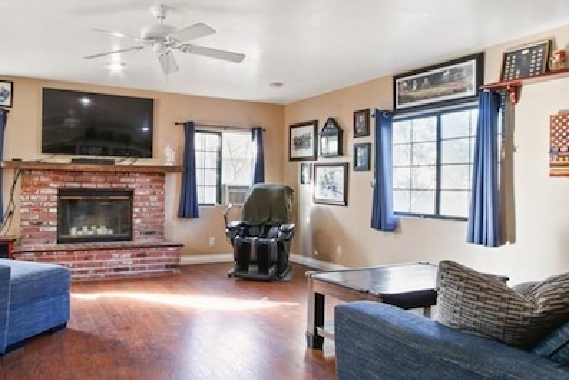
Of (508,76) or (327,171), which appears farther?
(327,171)

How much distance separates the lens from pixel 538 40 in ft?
13.4

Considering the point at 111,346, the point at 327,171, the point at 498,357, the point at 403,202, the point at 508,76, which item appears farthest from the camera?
the point at 327,171

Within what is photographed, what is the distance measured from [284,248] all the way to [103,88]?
319cm

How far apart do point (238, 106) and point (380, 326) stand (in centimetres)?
540

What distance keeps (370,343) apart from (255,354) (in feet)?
4.64

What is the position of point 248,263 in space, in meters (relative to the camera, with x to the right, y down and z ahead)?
(-0.48, 0.94, 5.85)

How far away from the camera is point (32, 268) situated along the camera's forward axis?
3.24m

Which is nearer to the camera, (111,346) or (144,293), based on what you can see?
(111,346)

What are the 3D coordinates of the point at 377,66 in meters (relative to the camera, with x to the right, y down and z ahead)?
(0.99, -1.34, 5.09)

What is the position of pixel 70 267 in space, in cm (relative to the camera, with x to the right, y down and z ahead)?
(-257, 93, 522)

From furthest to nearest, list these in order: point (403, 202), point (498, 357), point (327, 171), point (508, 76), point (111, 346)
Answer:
point (327, 171) > point (403, 202) > point (508, 76) > point (111, 346) > point (498, 357)

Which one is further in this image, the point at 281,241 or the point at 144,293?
the point at 281,241

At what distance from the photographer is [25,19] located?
3.45 meters

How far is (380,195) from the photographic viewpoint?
17.7 ft

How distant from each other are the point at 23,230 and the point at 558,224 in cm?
560

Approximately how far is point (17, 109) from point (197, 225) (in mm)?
2830

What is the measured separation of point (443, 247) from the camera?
4869 mm

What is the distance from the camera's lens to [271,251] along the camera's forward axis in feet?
18.5

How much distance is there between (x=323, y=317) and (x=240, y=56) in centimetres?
209

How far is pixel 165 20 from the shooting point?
351 centimetres

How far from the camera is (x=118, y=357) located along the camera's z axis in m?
2.96

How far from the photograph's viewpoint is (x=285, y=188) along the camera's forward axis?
6030mm
